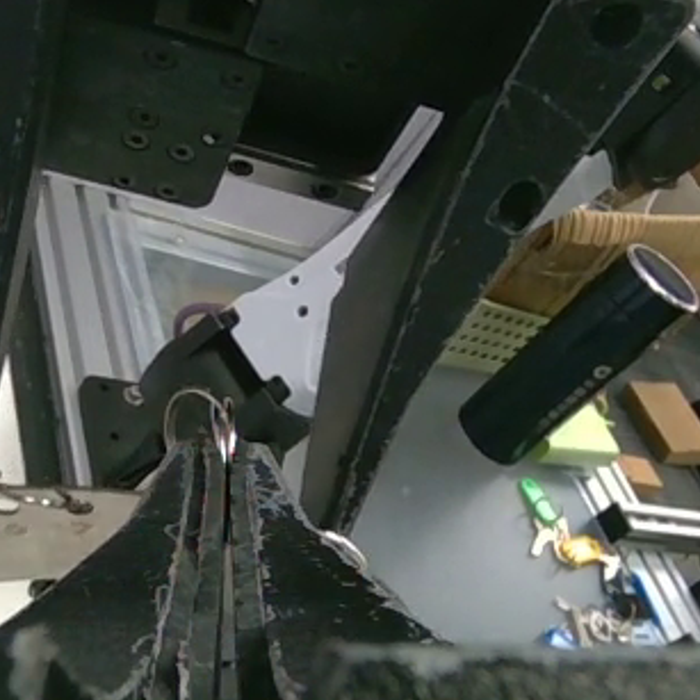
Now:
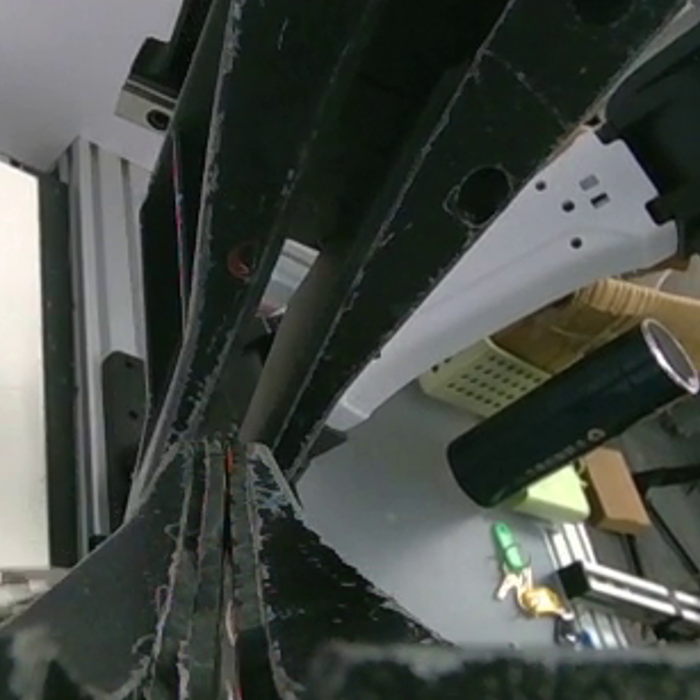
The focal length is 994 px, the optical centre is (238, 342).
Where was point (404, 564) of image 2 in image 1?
[425, 537]
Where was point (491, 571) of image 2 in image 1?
[522, 529]
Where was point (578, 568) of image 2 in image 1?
[615, 511]
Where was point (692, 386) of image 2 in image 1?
[691, 304]
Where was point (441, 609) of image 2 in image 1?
[468, 580]
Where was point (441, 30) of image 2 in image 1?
moved
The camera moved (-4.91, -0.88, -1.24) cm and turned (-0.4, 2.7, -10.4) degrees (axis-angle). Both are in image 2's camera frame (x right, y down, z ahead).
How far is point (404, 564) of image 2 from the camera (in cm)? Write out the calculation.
In image 1: (425, 537)
Lens distortion: small
Without the rotation = (425, 537) rotated by (0.4, -2.7, 10.4) degrees = (340, 555)
Shift in x = 340 - 404 = -64 px
Pixels from centre = 340 - 238 = 102 px
Depth = (focal length * move right - pixels from centre * move ahead) / shift = (994 * (-4.91) - 102 * (-1.24)) / (-64) = (-4880.54 - (-126.48)) / (-64) = -4754.06 / (-64) = 74.3 cm
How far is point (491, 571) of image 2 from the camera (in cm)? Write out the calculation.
In image 1: (522, 529)
Lens distortion: small
Without the rotation = (522, 529) rotated by (0.4, -2.7, 10.4) degrees = (435, 563)
Shift in x = 435 - 491 = -56 px
Pixels from centre = 435 - 238 = 197 px
Depth = (focal length * move right - pixels from centre * move ahead) / shift = (994 * (-4.91) - 197 * (-1.24)) / (-56) = (-4880.54 - (-244.28)) / (-56) = -4636.26 / (-56) = 82.8 cm
